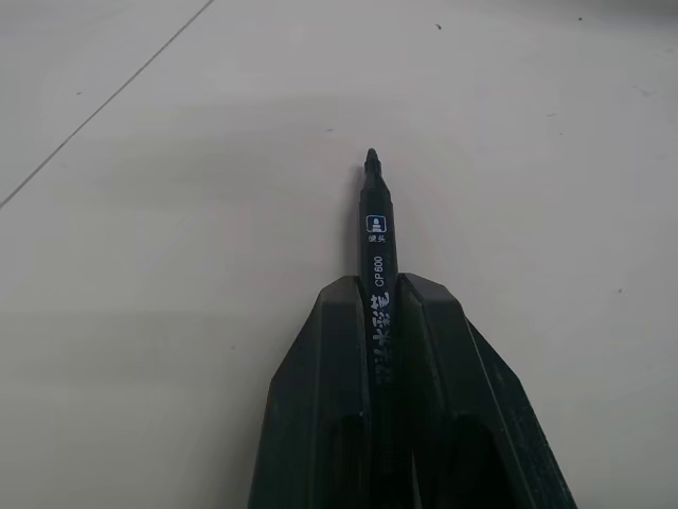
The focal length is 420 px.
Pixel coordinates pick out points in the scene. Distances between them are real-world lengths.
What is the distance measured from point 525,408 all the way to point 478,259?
0.046 meters

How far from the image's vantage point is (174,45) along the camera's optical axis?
0.170 metres

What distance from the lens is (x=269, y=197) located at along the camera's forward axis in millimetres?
118

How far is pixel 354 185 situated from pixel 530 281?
5.3 cm

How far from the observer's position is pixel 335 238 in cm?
10.9

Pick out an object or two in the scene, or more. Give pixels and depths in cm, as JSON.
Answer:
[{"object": "marker", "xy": [376, 249], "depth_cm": 9.7}]

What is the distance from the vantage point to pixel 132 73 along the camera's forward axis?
16.1cm

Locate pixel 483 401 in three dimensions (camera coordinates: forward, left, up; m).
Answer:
(0.061, -0.021, -0.021)

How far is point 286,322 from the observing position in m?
0.096

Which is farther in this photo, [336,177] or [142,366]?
[336,177]

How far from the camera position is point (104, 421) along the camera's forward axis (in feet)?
0.282

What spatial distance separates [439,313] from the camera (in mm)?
73

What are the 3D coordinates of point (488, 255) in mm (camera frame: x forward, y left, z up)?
(102, -36, 0)

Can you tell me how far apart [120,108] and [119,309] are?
85 mm

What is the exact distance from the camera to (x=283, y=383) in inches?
2.57

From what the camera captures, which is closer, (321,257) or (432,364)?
(432,364)

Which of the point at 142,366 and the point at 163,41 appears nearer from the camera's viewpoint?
the point at 142,366

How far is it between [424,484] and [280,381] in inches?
1.14
